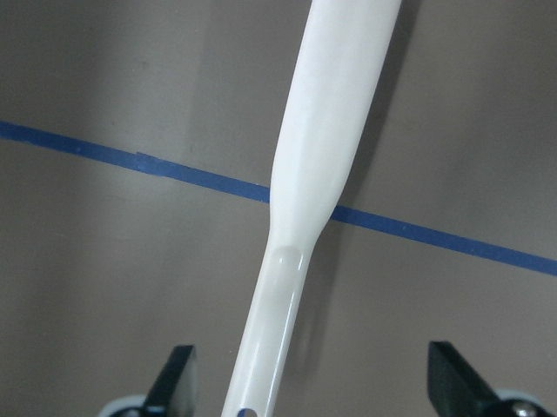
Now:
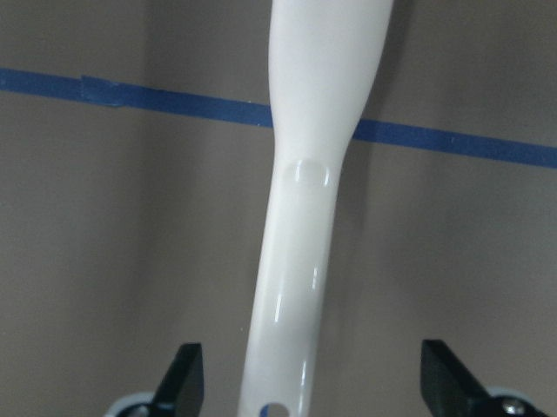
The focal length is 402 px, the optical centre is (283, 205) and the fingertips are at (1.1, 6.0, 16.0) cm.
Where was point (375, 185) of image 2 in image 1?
[344, 254]
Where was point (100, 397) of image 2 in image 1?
[99, 397]
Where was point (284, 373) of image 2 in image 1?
[258, 388]
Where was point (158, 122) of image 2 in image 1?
[188, 191]
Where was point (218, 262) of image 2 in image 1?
[219, 300]
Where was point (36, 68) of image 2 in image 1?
[105, 142]
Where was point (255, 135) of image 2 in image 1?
[258, 209]
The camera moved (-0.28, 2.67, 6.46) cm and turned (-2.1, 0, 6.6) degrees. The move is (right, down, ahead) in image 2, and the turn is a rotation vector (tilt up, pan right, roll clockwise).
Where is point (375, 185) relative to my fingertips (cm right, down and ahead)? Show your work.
Same point in image 1: (344, 254)
Lens distortion: small
Corrected for the turn = (344, 254) rotated by (2.1, 0, -6.6) degrees = (348, 232)
Disparity in y = 232 − 185 = 47 px
Pixels from centre = 232 − 205 = 27 px
Depth = (focal length × move down − pixels from centre × move ahead) / disparity = (402 × 2.67 − 27 × 6.46) / 47 = (1073.34 − 174.42) / 47 = 898.92 / 47 = 19.1 cm
Right of the camera = (x − centre x) × depth / focal length = (375 − 283) × 19.1 / 402 = 4.4 cm
Down from the camera = (y − centre y) × depth / focal length = (185 − 205) × 19.1 / 402 = -1.0 cm
From the fingertips = (right, down, depth) − fingertips = (4.4, -1.0, 19.1) − (1.1, 6.0, 16.0) = (3.3, -7.0, 3.1) cm
Between the fingers? no
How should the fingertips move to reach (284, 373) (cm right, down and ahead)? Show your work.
Same point in image 1: (258, 388)
Lens distortion: small
Corrected for the turn = (258, 388) rotated by (2.1, 0, -6.6) degrees = (278, 372)
Disparity in x = 278 − 284 = -6 px, too small to triangulate
Estimated depth ≈ 13.0 cm
Right of the camera = (x − centre x) × depth / focal length = (284 − 283) × 13.0 / 402 = 0.0 cm
Down from the camera = (y − centre y) × depth / focal length = (373 − 205) × 13.0 / 402 = 5.4 cm
From the fingertips = (right, down, depth) − fingertips = (0.0, 5.4, 13.0) − (1.1, 6.0, 16.0) = (-1.1, -0.6, -3.0) cm
Between the fingers? maybe
